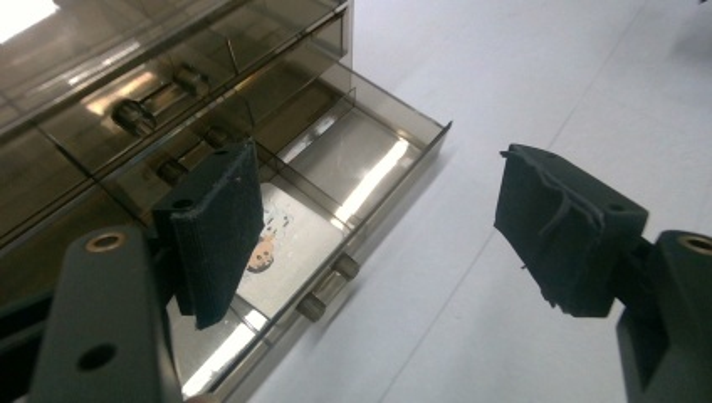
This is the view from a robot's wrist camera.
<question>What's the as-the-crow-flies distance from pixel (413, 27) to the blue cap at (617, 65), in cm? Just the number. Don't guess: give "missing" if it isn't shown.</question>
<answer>missing</answer>
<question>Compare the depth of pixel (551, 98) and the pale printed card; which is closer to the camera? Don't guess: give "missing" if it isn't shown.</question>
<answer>pale printed card</answer>
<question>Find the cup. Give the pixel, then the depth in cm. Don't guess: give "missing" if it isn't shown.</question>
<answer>missing</answer>
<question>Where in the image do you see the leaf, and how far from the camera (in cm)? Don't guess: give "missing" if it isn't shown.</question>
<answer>missing</answer>
